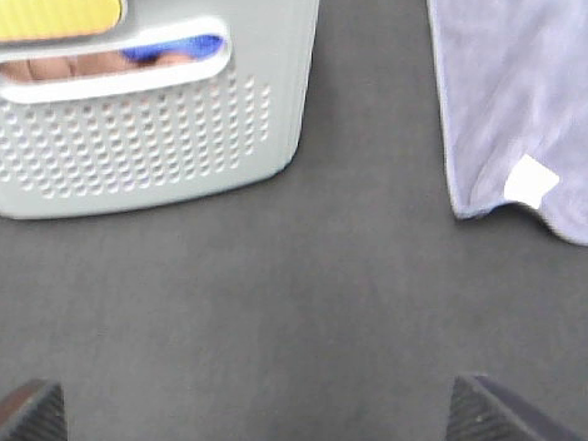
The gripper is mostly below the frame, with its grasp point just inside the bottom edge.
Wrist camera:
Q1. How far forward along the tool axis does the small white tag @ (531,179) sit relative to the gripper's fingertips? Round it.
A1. 12 inches

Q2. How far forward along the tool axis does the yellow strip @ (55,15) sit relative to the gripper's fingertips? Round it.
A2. 8 inches

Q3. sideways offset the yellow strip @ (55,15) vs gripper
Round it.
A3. left 3 inches

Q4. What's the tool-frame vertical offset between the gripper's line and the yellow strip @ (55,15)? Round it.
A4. up 3 inches

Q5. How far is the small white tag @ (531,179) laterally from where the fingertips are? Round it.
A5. right 8 inches

